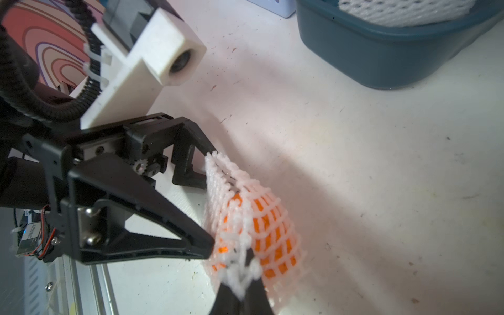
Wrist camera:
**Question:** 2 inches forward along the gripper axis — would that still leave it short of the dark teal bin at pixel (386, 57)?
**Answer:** Yep.

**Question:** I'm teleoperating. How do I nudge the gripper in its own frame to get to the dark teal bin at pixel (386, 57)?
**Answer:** 10.4 centimeters to the right; 9.1 centimeters up; 8.4 centimeters forward.

